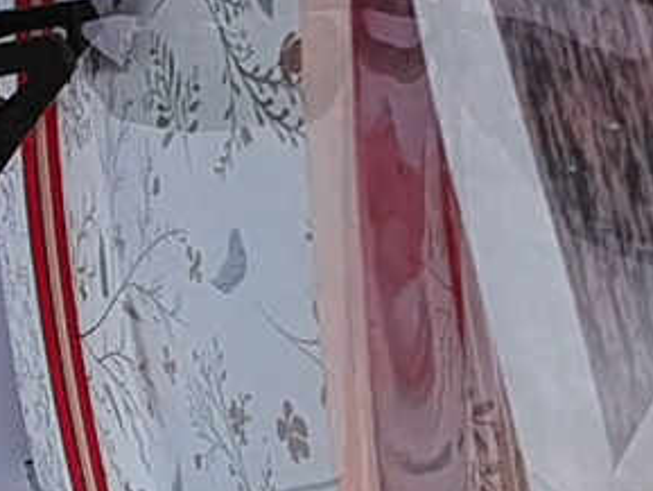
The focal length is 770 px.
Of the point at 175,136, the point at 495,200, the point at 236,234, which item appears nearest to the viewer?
the point at 495,200

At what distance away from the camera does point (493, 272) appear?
0.373ft

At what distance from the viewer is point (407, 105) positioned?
0.128 meters

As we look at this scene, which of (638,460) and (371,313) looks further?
(371,313)

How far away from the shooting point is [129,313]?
312 mm

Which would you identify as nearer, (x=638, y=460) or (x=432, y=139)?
(x=638, y=460)

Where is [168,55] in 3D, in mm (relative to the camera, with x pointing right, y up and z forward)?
(-51, 60, 239)

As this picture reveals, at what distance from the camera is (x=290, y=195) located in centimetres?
18.0

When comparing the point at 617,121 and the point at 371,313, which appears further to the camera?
the point at 371,313

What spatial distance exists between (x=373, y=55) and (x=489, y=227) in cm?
4.3

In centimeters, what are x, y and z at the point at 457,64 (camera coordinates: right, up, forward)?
(1.9, 2.8, 11.5)

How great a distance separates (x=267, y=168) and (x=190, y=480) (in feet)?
0.470

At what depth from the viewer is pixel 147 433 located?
319mm

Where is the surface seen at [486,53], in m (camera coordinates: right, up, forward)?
(0.023, 0.028, 0.109)

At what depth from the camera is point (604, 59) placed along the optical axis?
91 mm

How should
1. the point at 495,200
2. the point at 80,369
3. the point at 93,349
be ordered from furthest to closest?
1. the point at 80,369
2. the point at 93,349
3. the point at 495,200

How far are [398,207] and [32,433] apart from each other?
630 mm

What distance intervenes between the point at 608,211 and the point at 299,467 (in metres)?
0.127

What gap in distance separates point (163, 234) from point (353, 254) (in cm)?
12.4

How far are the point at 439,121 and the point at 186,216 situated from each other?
13.4 centimetres

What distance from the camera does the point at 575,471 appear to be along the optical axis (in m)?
0.104

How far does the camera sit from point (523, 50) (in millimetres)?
102

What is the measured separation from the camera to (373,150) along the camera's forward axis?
0.140 m
